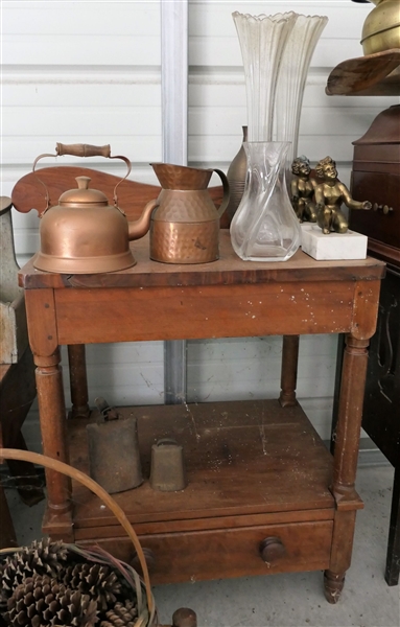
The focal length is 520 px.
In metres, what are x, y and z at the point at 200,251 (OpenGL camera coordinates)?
(0.00, 0.11, -0.89)

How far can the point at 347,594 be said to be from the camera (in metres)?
1.17

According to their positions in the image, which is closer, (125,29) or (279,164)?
(279,164)

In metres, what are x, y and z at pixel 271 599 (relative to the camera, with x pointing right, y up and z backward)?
(0.16, -0.63, -1.15)

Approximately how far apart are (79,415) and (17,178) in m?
0.64

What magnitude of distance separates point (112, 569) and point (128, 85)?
3.57ft

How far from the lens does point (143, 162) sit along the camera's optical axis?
4.42 ft

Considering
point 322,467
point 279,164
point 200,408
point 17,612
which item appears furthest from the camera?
point 200,408

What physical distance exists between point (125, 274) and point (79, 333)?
13 cm

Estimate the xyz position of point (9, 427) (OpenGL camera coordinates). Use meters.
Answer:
(-0.44, -0.26, -1.19)

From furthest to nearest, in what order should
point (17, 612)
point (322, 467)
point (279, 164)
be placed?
point (322, 467) > point (279, 164) > point (17, 612)

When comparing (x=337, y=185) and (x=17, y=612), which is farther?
(x=337, y=185)

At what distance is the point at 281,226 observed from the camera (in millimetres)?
961

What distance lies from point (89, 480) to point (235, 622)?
1.91 feet

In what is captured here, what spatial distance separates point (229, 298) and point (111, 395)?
77 cm

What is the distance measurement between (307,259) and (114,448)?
0.54m

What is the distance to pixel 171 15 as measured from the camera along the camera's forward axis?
1.24 meters

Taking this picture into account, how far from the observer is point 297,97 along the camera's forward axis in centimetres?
110

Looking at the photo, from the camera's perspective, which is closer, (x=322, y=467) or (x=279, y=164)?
(x=279, y=164)

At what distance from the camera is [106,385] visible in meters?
1.52

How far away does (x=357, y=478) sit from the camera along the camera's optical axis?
1594 mm

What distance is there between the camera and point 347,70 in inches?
42.4

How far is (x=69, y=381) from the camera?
1503 millimetres
